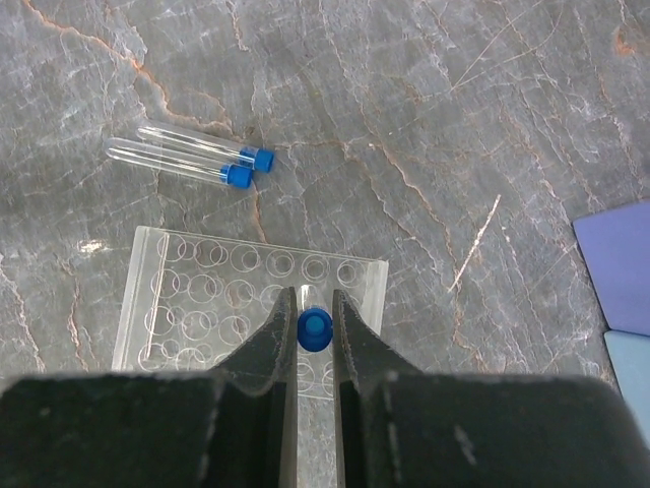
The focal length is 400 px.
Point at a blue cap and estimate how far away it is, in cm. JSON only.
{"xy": [315, 322], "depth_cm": 12.9}
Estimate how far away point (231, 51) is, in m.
0.248
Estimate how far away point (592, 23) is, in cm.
26.2
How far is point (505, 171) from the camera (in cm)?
25.2
